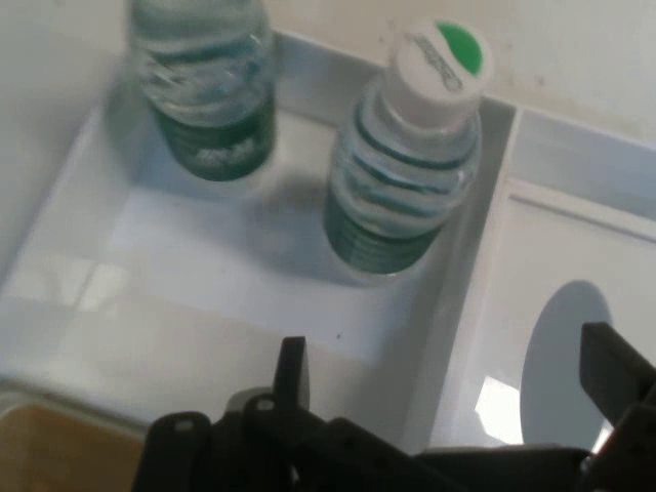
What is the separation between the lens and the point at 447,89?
185 millimetres

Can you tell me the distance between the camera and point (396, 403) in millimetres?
338

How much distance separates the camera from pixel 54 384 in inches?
12.83

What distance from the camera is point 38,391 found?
31.9cm

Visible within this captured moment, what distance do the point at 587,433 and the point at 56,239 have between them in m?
0.259

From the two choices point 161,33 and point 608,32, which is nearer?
point 161,33

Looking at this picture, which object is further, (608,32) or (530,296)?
(608,32)

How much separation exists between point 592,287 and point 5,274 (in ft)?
1.016

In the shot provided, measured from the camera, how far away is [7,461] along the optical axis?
12.37 inches

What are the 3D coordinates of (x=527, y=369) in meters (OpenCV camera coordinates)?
(0.091, 0.057, 0.286)

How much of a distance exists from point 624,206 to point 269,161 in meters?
0.216

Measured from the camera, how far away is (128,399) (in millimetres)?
328

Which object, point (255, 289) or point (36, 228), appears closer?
point (36, 228)

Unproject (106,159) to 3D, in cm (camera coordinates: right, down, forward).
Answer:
(-11.3, -4.4, 31.6)

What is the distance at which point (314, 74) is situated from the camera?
1.151ft

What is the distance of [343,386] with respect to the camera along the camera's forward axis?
33.8 cm

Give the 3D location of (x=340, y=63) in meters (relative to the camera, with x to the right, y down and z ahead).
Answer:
(0.007, -0.099, 0.337)

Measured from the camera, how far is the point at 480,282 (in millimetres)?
290

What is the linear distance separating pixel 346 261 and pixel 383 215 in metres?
0.072

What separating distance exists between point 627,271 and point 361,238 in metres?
0.138

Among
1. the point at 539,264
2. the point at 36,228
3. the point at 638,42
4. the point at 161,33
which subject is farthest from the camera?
the point at 638,42

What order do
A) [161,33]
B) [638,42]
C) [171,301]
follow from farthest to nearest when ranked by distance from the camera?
[638,42]
[171,301]
[161,33]

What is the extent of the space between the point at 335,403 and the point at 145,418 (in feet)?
0.327
